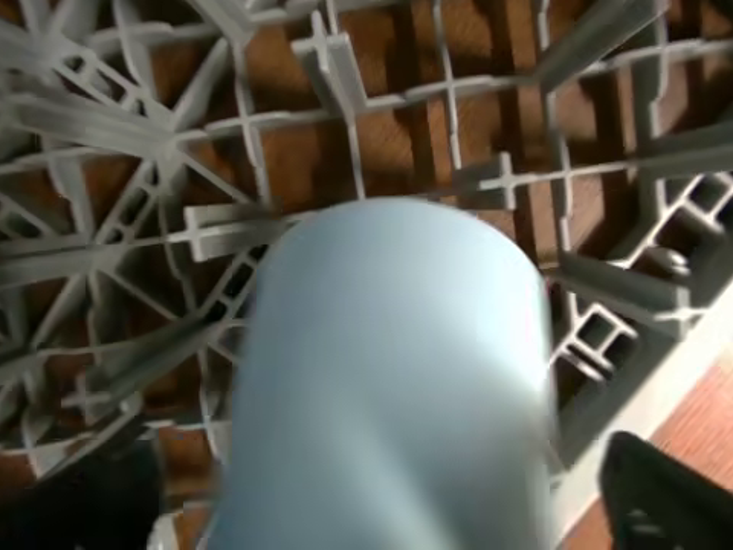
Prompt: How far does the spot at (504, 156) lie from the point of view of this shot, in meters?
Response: Estimated at 0.170 meters.

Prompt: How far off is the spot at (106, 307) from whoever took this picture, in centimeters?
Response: That's 20.5 centimeters.

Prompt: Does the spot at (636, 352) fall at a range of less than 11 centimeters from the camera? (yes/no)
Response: No

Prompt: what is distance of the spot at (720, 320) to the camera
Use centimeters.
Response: 17.8 centimeters from the camera.

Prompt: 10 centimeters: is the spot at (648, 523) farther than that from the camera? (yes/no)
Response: No

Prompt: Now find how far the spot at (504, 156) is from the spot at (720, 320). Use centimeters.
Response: Roughly 10.0 centimeters.

